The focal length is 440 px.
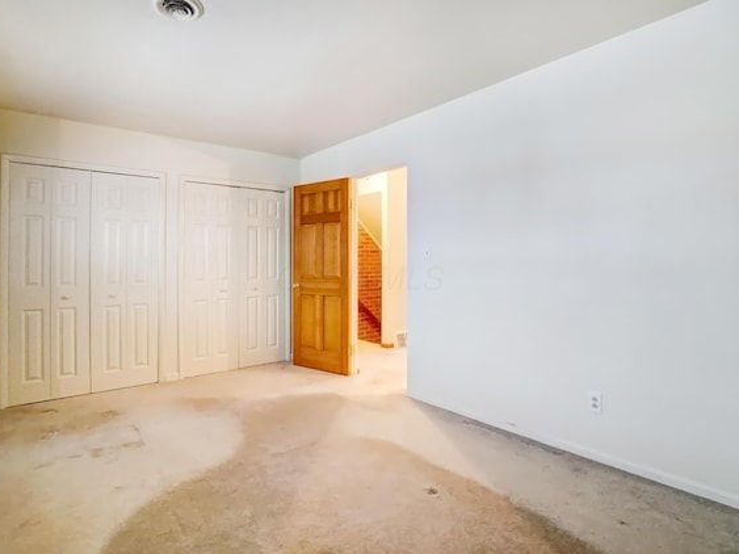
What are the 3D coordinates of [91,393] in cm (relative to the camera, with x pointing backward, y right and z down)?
(-384, -248, 103)

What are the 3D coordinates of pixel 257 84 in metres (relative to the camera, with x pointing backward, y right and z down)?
(-2.99, -0.77, -1.32)

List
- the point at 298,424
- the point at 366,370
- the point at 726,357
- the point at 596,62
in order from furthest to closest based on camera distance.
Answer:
1. the point at 366,370
2. the point at 298,424
3. the point at 596,62
4. the point at 726,357

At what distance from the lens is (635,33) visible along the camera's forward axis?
7.85 ft

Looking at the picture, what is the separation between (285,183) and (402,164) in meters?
1.76

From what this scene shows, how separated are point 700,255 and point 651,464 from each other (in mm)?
1120

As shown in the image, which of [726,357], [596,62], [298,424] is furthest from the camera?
[298,424]

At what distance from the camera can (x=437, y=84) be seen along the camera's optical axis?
308 cm

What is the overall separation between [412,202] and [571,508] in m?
2.47

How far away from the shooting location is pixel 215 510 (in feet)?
6.61

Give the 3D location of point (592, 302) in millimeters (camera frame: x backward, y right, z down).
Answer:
(-2599, 1307, 149)

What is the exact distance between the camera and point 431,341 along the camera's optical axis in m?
3.63

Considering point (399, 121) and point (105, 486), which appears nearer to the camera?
point (105, 486)

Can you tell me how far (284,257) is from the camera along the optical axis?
5127 mm

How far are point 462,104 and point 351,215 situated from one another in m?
1.57

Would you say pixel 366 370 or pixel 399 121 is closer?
pixel 399 121

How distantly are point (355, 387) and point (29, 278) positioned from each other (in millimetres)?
2897

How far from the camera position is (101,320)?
3.90 meters

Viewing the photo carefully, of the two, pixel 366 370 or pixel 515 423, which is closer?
pixel 515 423

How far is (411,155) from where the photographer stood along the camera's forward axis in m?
3.76

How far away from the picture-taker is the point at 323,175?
485 centimetres

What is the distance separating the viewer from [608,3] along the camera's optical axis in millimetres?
2130

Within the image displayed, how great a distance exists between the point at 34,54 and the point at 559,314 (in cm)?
353
